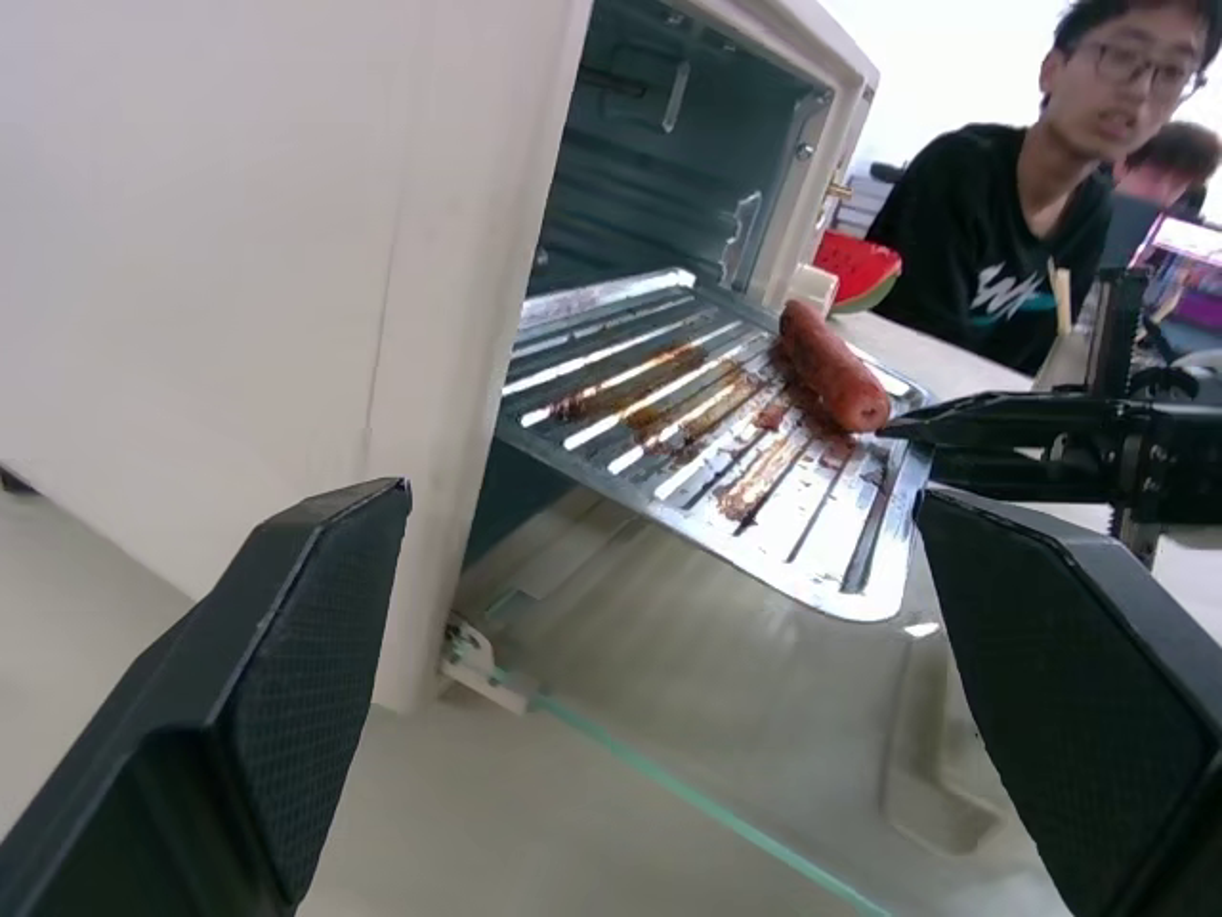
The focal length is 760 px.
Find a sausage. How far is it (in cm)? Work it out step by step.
Location: (829, 371)
Opposite edges: (809, 387), (849, 351)
Span in the image = √((849 - 809)² + (387 - 351)²) = 54 px
Physical span ≈ 2.3 cm
Depth = focal length · physical span / span in the image = 760 · 2.3 / 54 = 32.4 cm
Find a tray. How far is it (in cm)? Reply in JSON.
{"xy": [642, 390], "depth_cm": 27.2}
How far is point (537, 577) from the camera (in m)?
0.26
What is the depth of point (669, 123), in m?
0.41
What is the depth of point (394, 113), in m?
0.14
